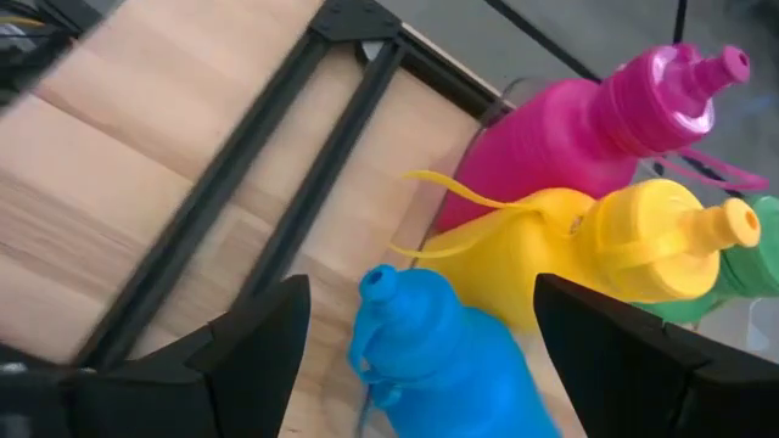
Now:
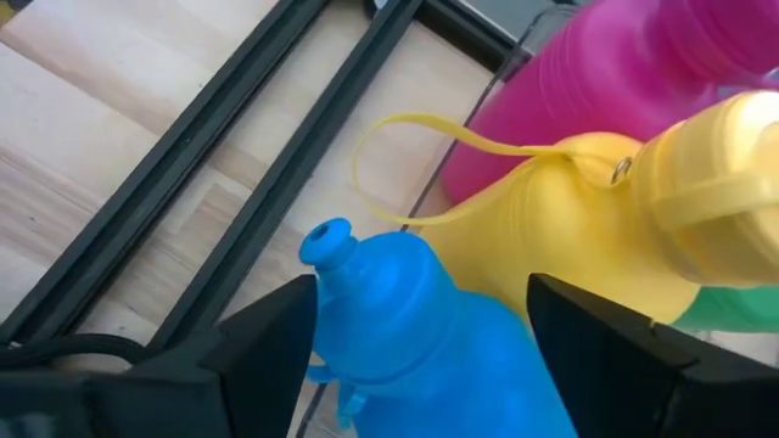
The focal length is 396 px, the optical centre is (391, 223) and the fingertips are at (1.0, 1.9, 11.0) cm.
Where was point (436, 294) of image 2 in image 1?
[453, 317]
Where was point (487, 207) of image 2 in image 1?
[481, 246]
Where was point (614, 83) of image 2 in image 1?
[567, 148]
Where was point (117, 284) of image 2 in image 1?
[160, 312]
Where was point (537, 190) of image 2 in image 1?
[518, 236]
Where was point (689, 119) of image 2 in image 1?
[617, 193]
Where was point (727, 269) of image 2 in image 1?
[642, 295]
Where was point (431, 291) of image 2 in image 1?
[450, 315]
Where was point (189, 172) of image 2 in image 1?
[219, 211]
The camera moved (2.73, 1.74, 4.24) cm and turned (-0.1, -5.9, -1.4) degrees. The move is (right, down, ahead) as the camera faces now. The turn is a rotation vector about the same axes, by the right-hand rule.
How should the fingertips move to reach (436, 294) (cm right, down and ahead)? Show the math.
Same point in image 1: (453, 317)
Lens distortion: small
With the camera's turn undone = (453, 317) rotated by (0.1, 5.9, 1.4) degrees = (493, 320)
Disparity in x = 493 − 436 = 57 px
Pixels from centre = 493 − 391 = 102 px
Depth = (focal length × move right − pixels from centre × move ahead) ÷ disparity = (396 × 2.73 − 102 × 4.24) ÷ 57 = (1081.08 − 432.48) ÷ 57 = 648.6 ÷ 57 = 11.4 cm
Right of the camera = (x − centre x) × depth ÷ focal length = (436 − 391) × 11.4 ÷ 396 = 1.3 cm
Down from the camera = (y − centre y) × depth ÷ focal length = (294 − 223) × 11.4 ÷ 396 = 2.0 cm
From the fingertips = (right, down, depth) − fingertips = (1.3, 2.0, 11.4) − (1.0, 1.9, 11.0) = (0.3, 0.1, 0.4) cm
Would closing now pinch that exact spot? yes
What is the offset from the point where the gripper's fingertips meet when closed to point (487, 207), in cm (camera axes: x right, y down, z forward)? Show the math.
Same point in image 1: (481, 246)
Lens distortion: small
With the camera's turn undone = (481, 246) rotated by (0.1, 5.9, 1.4) degrees = (524, 249)
Disparity in y = 249 − 207 = 42 px
Pixels from centre = 249 − 223 = 26 px
Depth = (focal length × move down − pixels from centre × move ahead) ÷ disparity = (396 × 1.74 − 26 × 4.24) ÷ 42 = (689.04 − 110.24) ÷ 42 = 578.8 ÷ 42 = 13.8 cm
Right of the camera = (x − centre x) × depth ÷ focal length = (487 − 391) × 13.8 ÷ 396 = 3.3 cm
Down from the camera = (y − centre y) × depth ÷ focal length = (207 − 223) × 13.8 ÷ 396 = -0.6 cm
From the fingertips = (right, down, depth) − fingertips = (3.3, -0.6, 13.8) − (1.0, 1.9, 11.0) = (2.3, -2.5, 2.8) cm
Would closing now pinch that exact spot? no
